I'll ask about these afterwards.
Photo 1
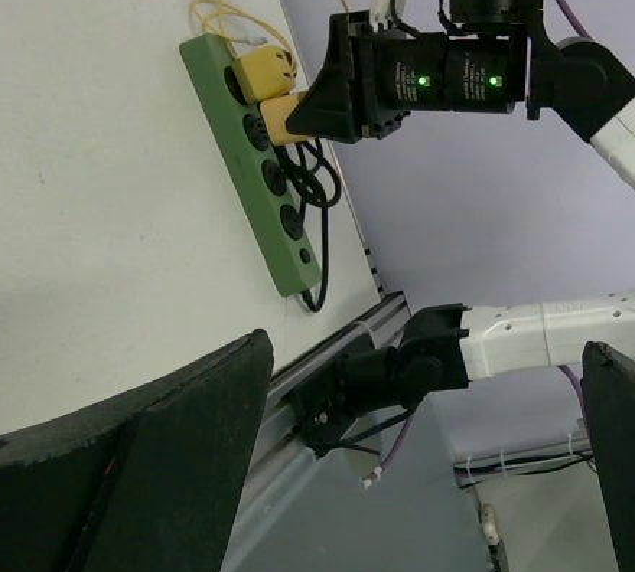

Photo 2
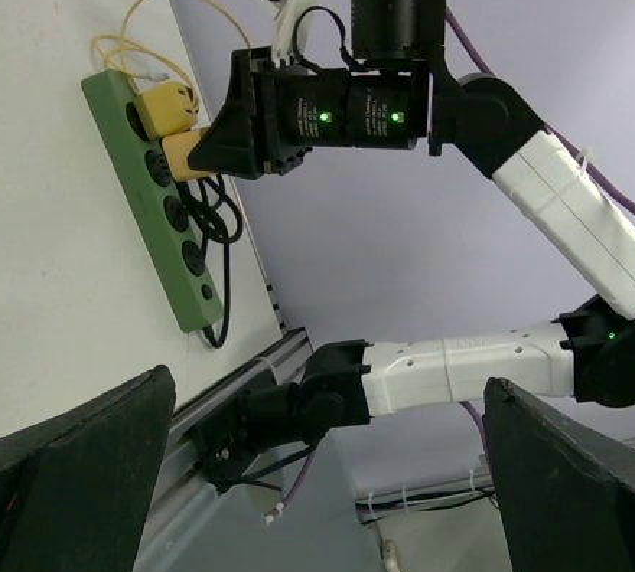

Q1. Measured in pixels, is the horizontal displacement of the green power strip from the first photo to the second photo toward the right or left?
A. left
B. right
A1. A. left

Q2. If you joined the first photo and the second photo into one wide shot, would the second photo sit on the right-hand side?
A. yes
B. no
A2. A. yes

